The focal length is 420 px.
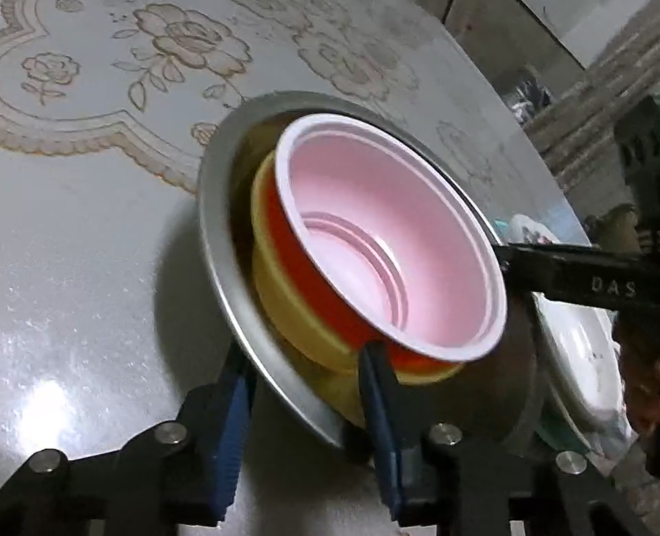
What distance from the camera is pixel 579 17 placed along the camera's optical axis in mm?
2225

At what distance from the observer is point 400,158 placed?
0.639ft

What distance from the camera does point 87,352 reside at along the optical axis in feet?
0.40

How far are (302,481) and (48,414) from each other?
93mm

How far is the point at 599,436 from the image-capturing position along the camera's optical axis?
22.9cm

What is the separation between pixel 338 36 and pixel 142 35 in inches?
9.79

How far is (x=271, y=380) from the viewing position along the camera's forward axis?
101mm

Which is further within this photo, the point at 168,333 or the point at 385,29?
the point at 385,29

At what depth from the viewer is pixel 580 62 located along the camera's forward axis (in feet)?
7.67

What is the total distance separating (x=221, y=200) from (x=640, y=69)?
2.78m

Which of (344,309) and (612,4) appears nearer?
(344,309)

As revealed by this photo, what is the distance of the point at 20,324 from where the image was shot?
111mm

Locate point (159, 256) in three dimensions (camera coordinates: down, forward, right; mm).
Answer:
(-4, 158, -67)

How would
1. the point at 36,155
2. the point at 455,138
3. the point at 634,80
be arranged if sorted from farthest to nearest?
1. the point at 634,80
2. the point at 455,138
3. the point at 36,155

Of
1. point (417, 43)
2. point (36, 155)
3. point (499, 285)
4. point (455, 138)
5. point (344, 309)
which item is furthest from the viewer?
point (417, 43)

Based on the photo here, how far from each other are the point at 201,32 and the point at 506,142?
18.43 inches

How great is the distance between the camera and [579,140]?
2186mm

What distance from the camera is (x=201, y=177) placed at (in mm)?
119

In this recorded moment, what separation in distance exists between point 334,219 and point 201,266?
0.06 m

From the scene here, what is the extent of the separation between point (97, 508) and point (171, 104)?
202 mm

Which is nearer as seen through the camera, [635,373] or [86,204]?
[86,204]

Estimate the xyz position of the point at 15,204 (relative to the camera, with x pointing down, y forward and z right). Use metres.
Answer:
(-0.022, 0.128, -0.120)

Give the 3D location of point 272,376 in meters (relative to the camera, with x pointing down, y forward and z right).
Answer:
(0.027, 0.102, -0.014)
